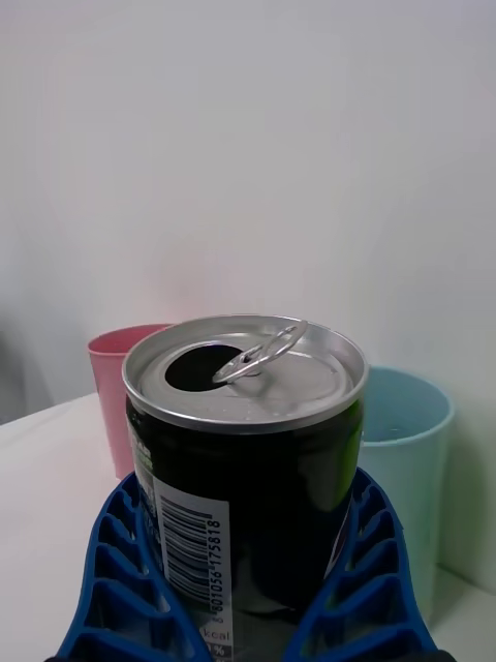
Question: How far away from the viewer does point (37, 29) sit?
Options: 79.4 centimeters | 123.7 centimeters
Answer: 79.4 centimeters

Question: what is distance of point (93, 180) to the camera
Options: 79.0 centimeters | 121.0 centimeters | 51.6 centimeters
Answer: 79.0 centimeters

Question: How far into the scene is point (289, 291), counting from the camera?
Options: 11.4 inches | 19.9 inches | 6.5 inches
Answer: 19.9 inches

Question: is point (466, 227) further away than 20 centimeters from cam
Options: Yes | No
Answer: Yes

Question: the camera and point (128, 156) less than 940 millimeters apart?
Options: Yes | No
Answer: Yes

